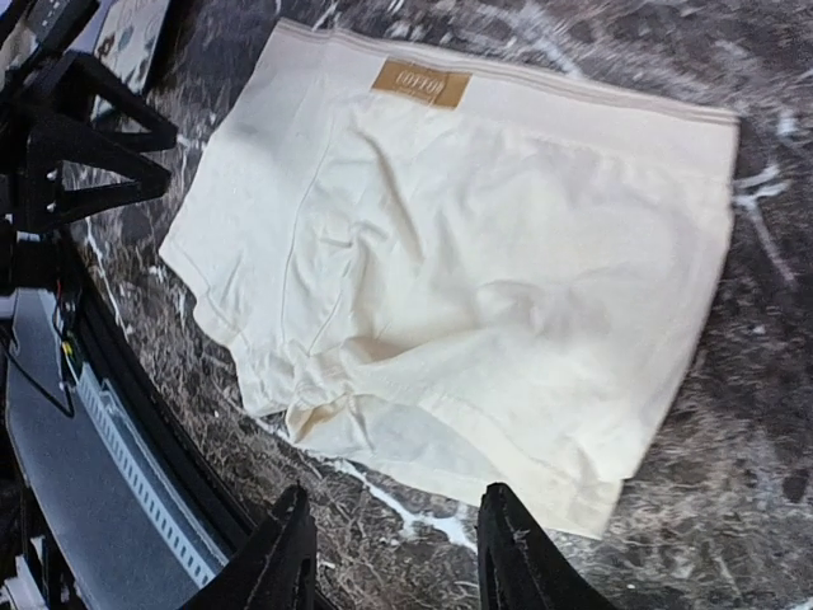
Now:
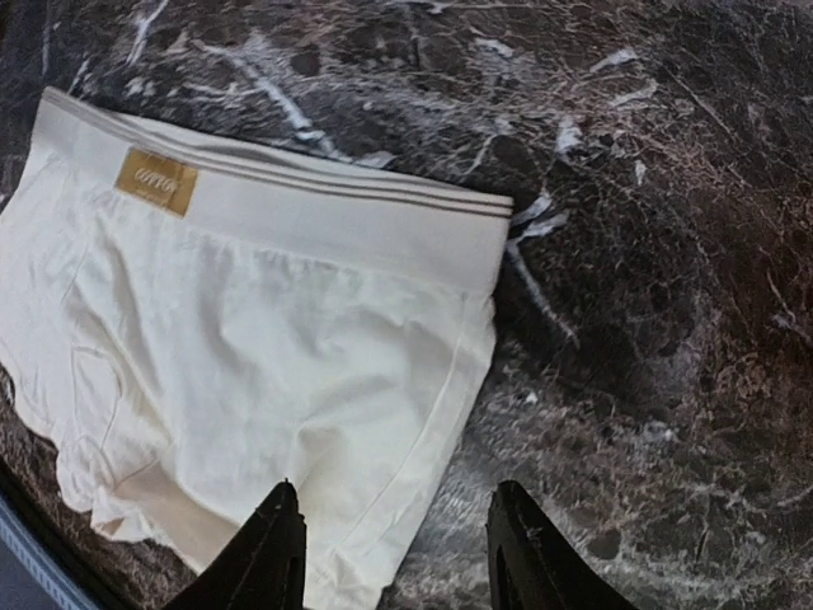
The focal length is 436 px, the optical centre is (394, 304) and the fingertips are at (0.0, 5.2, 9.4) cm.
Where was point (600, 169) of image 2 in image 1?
[809, 152]
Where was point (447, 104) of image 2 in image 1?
[699, 86]
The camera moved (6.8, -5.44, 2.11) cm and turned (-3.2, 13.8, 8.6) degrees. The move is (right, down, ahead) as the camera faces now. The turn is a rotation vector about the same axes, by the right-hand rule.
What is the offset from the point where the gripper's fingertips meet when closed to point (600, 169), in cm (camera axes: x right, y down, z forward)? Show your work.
Same point in image 1: (809, 152)
Lens distortion: too large to triangulate
Estimated depth ≈ 14.5 cm
Right of the camera ≈ 7.7 cm
Down from the camera ≈ -5.0 cm
Offset = (right, down, depth) - fingertips = (7.7, -5.0, 14.5) - (0.0, 5.2, 9.4) = (7.7, -10.2, 5.1) cm
Between the fingers? no
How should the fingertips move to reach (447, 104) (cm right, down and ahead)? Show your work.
Same point in image 1: (699, 86)
Lens distortion: too large to triangulate
Estimated depth ≈ 15.6 cm
Right of the camera ≈ 2.0 cm
Down from the camera ≈ -7.7 cm
Offset = (right, down, depth) - fingertips = (2.0, -7.7, 15.6) - (0.0, 5.2, 9.4) = (2.0, -12.9, 6.2) cm
Between the fingers? no
